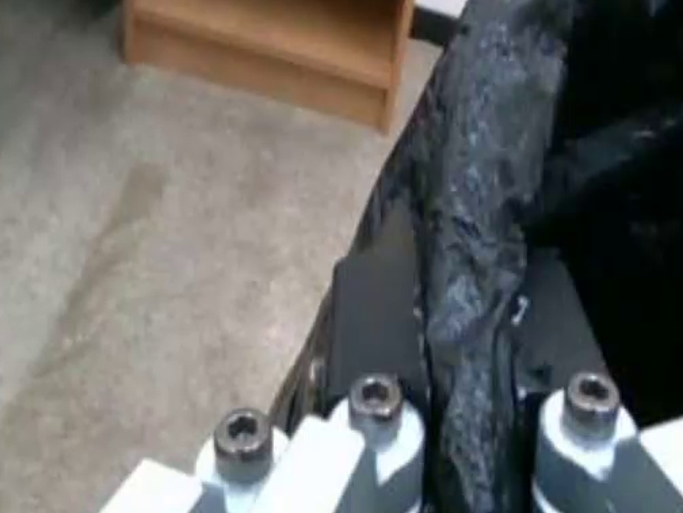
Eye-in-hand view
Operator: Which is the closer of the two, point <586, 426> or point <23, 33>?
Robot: point <586, 426>
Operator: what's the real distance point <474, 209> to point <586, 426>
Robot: ~34 millimeters
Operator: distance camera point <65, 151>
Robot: ~814 millimeters
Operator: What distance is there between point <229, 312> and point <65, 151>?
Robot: ~283 millimeters
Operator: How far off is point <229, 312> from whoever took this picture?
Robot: ~693 millimeters
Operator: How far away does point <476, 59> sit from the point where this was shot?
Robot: ~122 millimeters
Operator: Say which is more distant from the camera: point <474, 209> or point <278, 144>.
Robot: point <278, 144>
